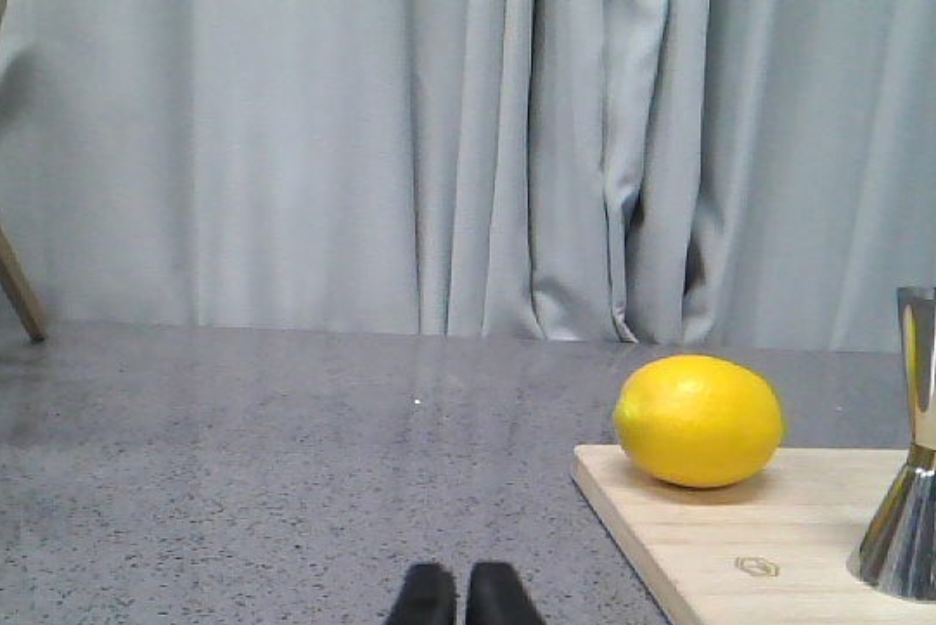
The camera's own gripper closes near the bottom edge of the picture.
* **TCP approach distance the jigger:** 19.7 cm.
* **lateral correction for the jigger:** Right.
